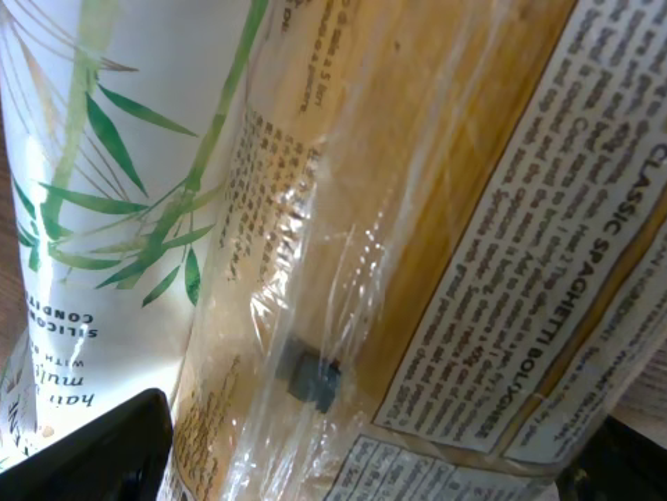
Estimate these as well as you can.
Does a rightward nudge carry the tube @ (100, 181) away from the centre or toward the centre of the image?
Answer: Toward the centre
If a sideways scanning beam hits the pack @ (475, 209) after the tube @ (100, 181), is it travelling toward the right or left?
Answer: Right
